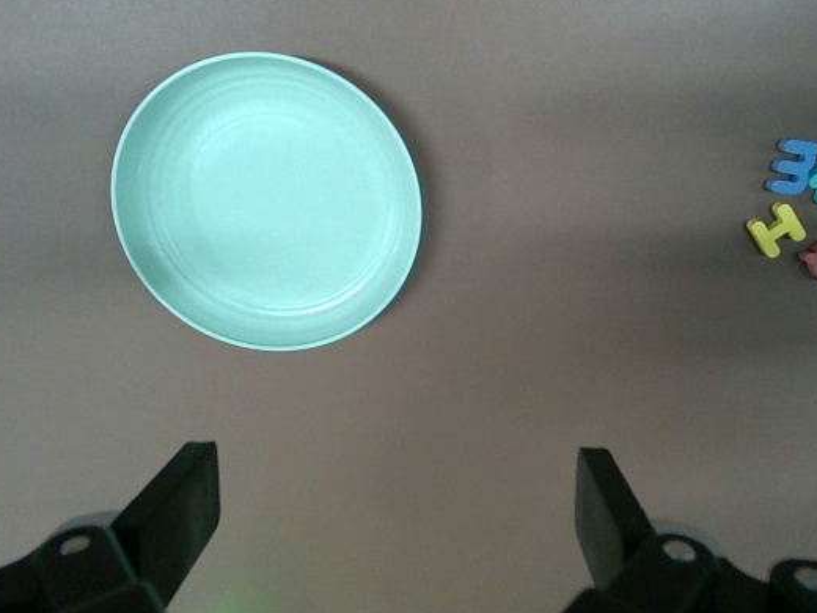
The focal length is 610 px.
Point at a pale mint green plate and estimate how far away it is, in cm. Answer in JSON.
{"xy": [266, 200], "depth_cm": 41.2}
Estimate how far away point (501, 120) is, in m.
0.401
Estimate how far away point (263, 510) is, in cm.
50.1
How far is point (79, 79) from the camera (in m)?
0.388
